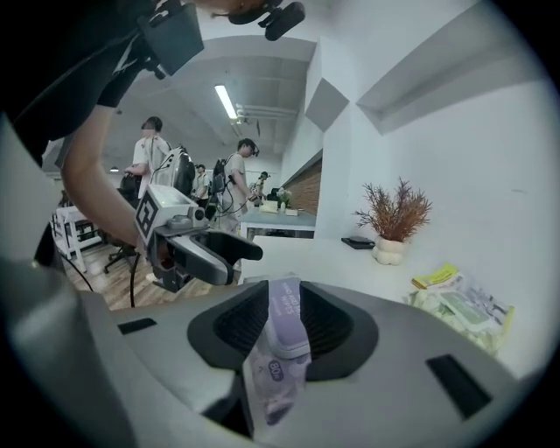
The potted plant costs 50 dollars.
What's the camera depth reading for the point at (284, 325)?
Depth: 9.7cm.
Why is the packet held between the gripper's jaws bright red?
It isn't red; the packet in the jaws is pale purple.
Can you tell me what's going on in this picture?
A gripper holds a pale purple packet near a white table with a potted plant and a colourful packet, while several people stand in the room behind.
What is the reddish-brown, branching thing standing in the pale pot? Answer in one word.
Plant
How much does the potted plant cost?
50 dollars
